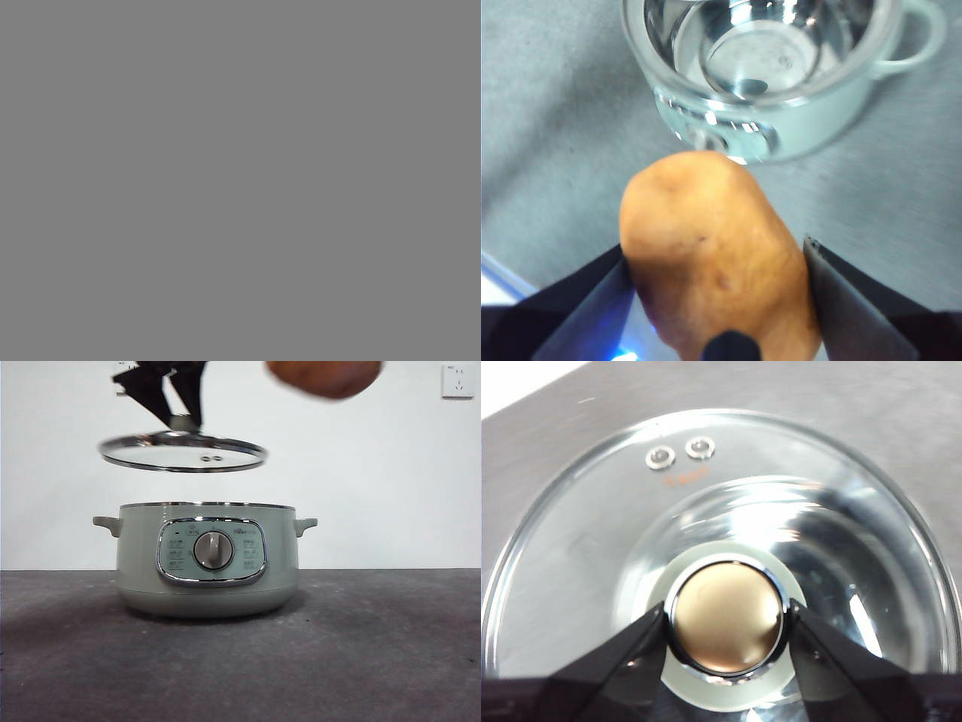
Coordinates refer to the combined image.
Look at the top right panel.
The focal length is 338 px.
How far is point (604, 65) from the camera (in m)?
0.449
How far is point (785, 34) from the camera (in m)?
0.396
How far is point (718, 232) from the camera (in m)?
0.095
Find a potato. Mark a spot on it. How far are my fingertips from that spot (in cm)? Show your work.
Where the fingertips would meet: at (726, 244), depth ≈ 13.4 cm
Potato: at (718, 266), depth ≈ 9.3 cm
Forward = object depth - fingertip depth = 9.3 - 13.4 = -4.1 cm
Right of the fingertips ≈ -0.2 cm
Down from the fingertips ≈ -0.2 cm
Total distance = √(forward² + right² + down²) = √((-4.1)² + (-0.2)² + (-0.2)²) = 4.1 cm
